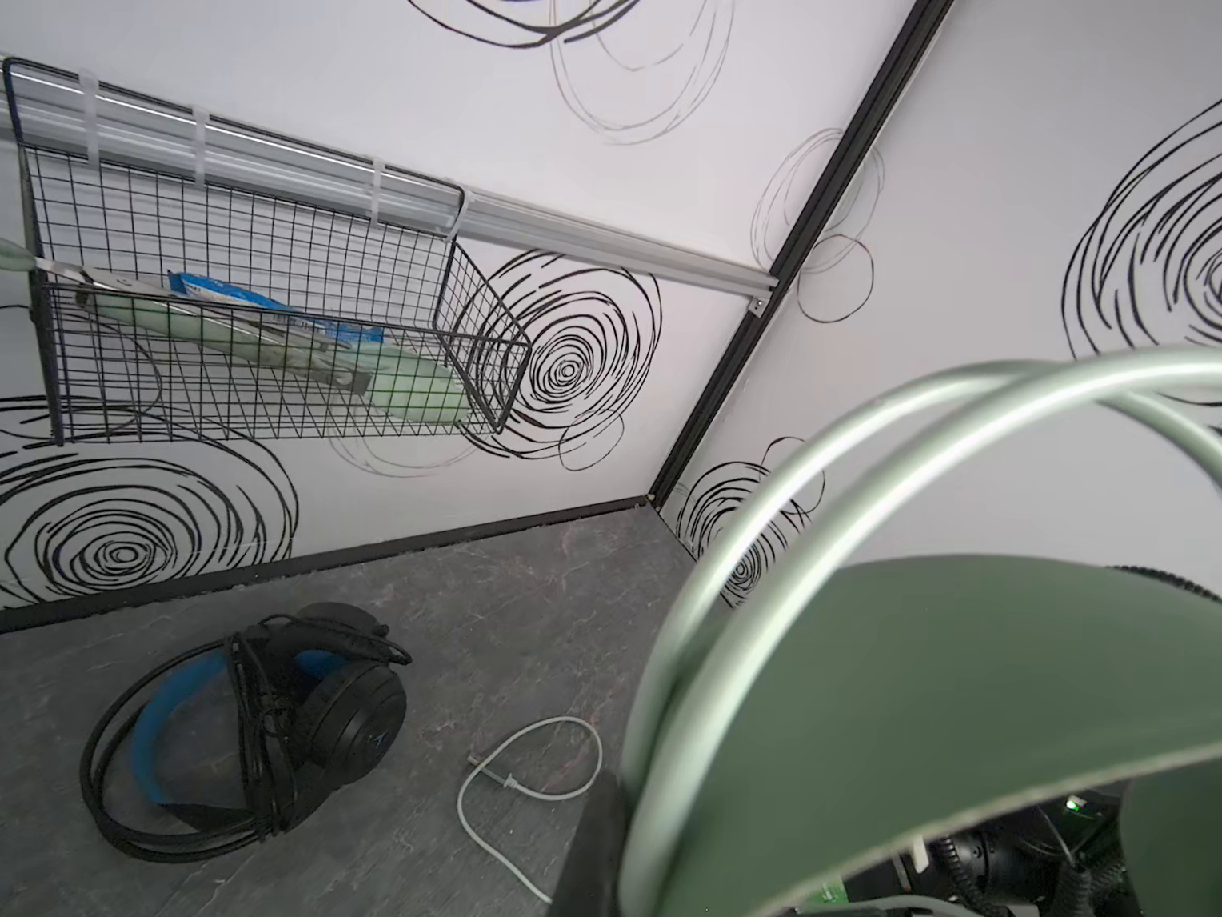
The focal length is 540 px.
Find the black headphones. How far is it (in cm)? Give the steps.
Pixel: (253, 730)
Edges: (210, 642), (289, 830)
Span in the image = sqrt((289 - 210)^2 + (830 - 642)^2) = 204 px
Physical span: about 18.2 cm
Distance = focal length * physical span / span in the image = 540 * 18.2 / 204 = 48.2 cm
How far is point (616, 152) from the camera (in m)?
0.555
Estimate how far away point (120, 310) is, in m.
0.258
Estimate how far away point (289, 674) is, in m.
0.491
